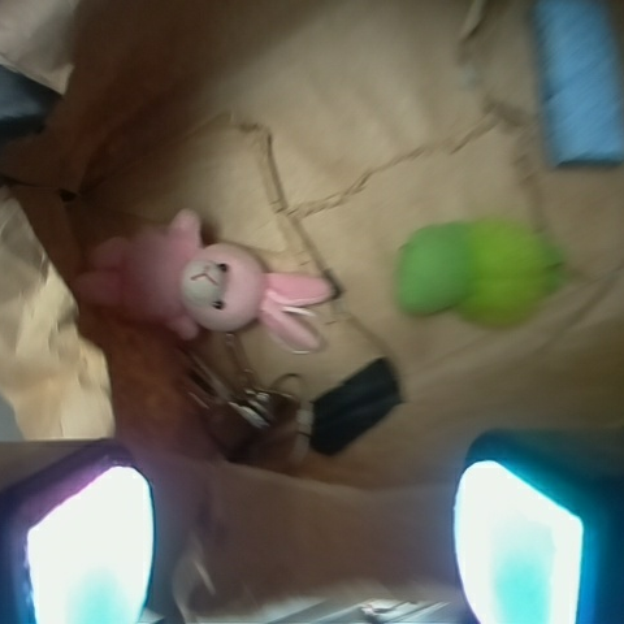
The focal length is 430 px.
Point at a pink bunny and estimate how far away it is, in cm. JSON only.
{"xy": [183, 285], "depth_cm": 17.0}
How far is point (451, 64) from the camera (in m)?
0.181
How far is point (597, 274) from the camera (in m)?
0.188
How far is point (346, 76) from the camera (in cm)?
18.7
